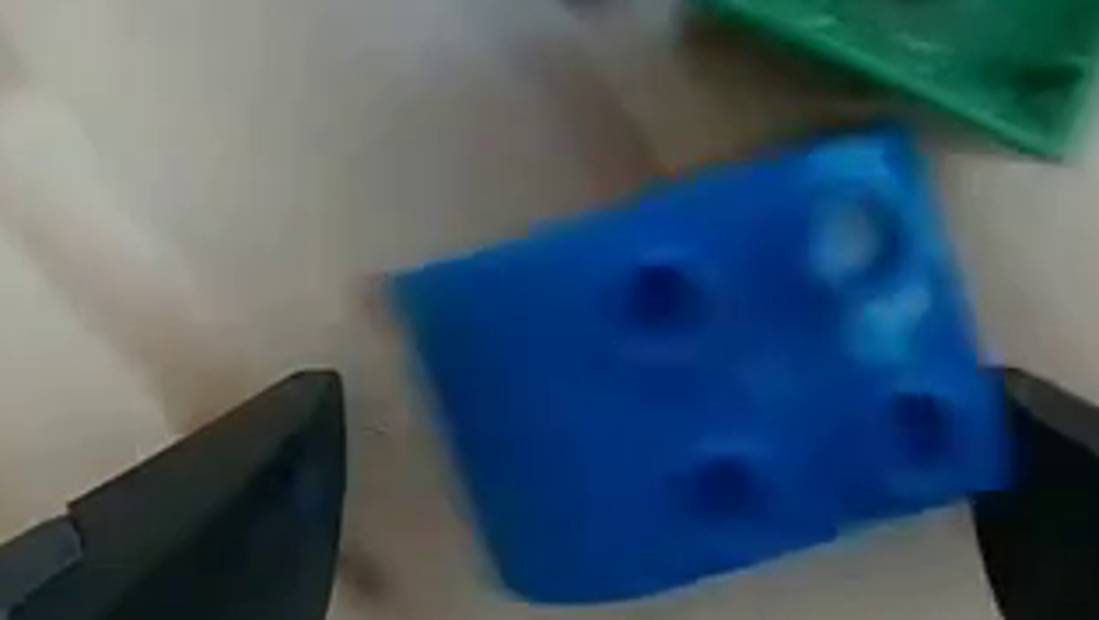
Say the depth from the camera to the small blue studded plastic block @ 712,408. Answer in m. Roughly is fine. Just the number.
0.09
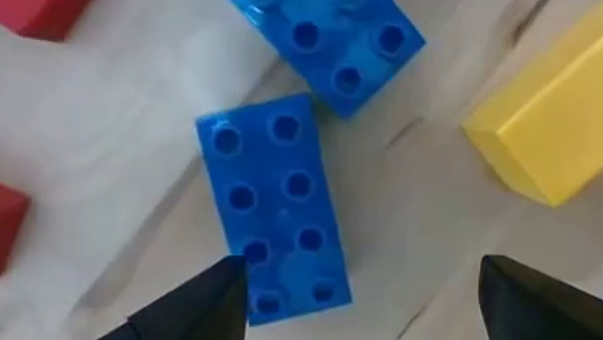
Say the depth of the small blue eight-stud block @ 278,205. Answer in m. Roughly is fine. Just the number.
0.15
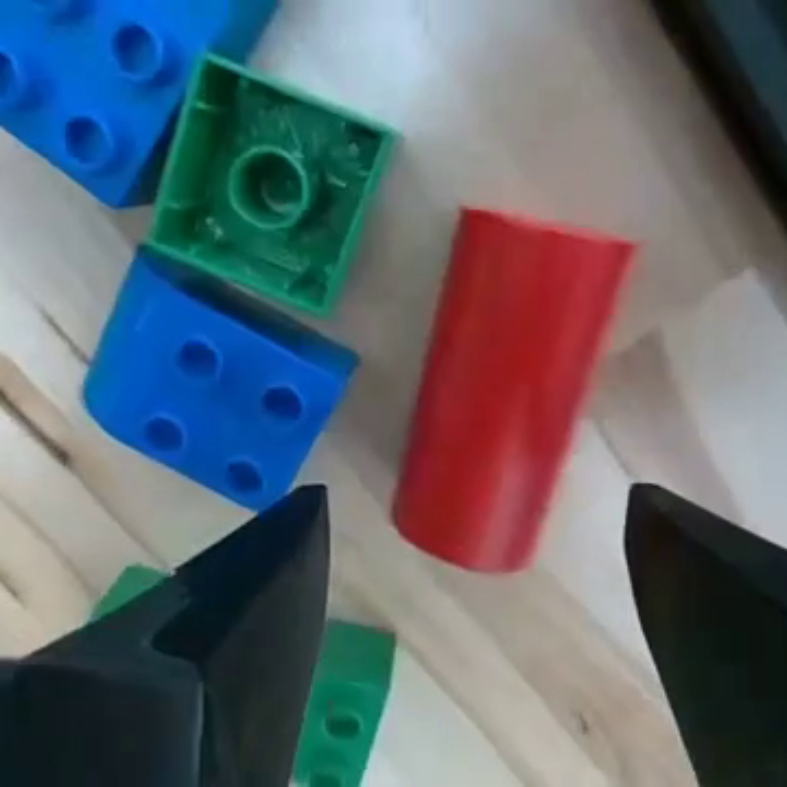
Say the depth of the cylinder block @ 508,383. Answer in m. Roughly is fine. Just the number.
0.11
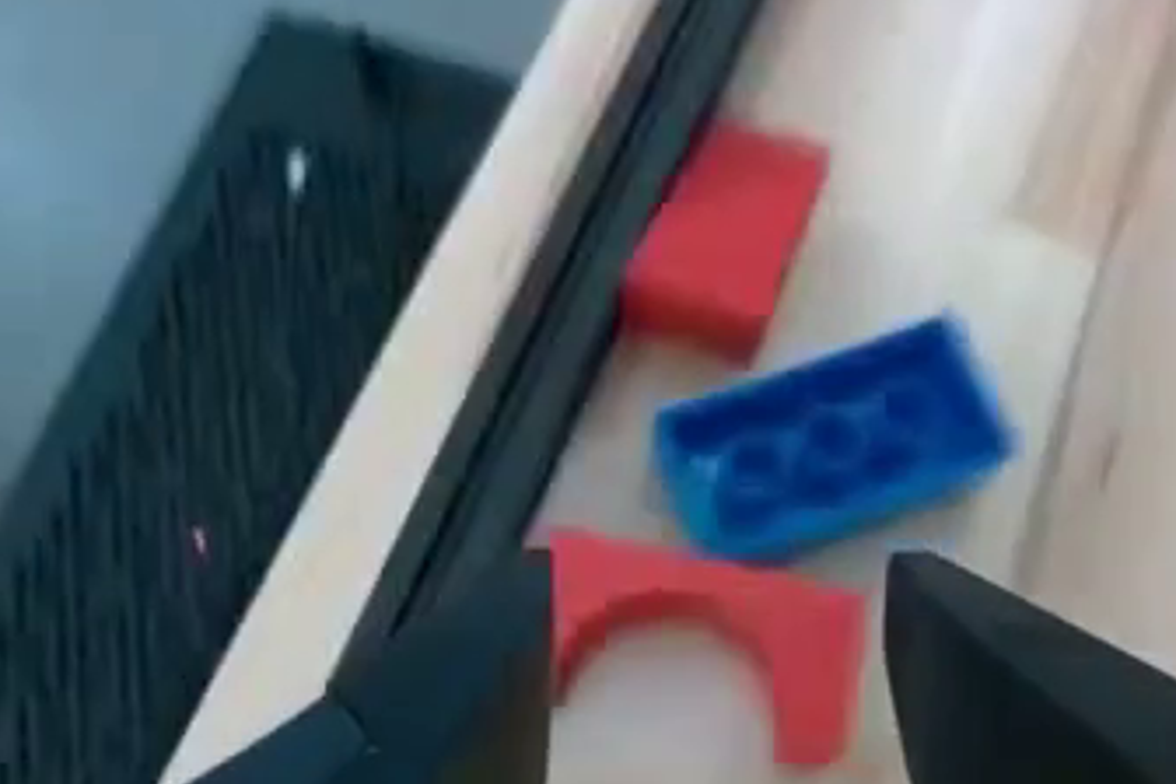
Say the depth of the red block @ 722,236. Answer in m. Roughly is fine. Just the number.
0.24
